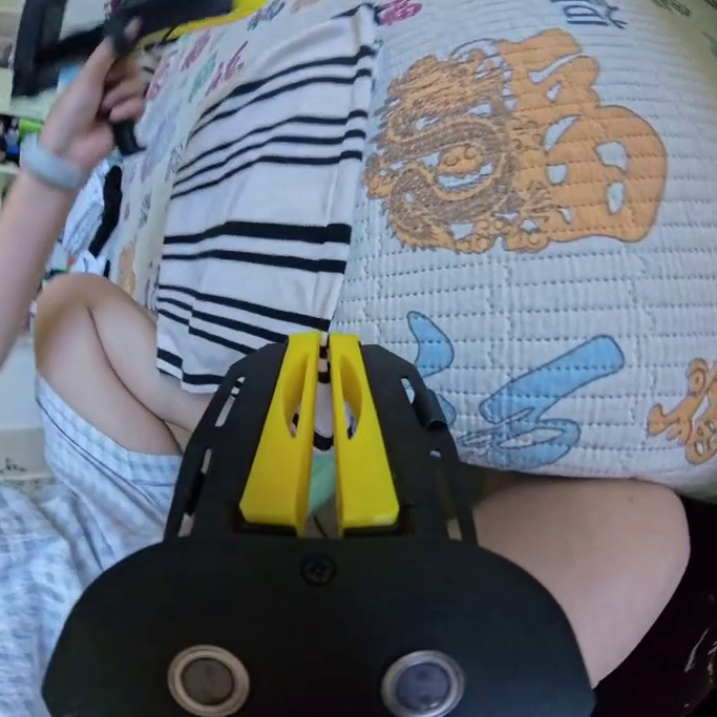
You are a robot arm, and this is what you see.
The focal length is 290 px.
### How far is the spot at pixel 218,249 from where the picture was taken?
20.3 centimetres

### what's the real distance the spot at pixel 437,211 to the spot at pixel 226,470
14.4 centimetres

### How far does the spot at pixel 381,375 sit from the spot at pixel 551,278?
8.6 centimetres

